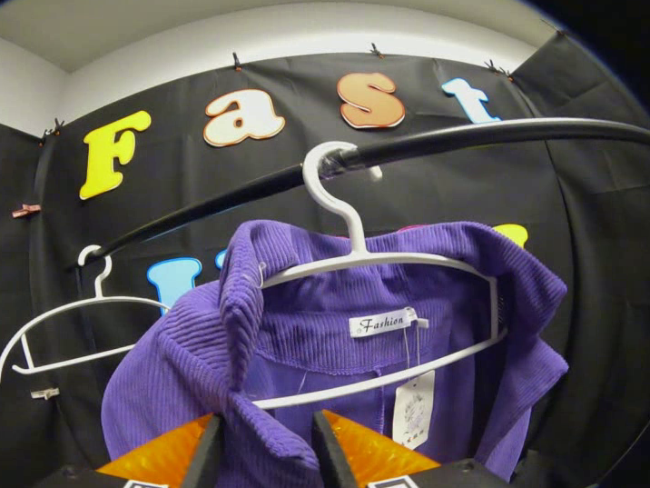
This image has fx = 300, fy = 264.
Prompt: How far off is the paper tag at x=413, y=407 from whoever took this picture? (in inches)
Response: 8

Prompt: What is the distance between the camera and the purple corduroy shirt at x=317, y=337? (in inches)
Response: 7

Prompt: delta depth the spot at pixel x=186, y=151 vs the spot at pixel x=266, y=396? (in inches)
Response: 23

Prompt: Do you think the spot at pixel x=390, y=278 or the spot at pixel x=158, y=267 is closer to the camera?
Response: spot at pixel x=390, y=278

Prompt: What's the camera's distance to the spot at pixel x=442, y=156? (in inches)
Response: 29

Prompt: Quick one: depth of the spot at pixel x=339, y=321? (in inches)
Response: 8

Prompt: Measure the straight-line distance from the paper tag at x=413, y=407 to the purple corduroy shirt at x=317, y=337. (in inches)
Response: 4

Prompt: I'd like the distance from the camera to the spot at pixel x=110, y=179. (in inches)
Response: 28

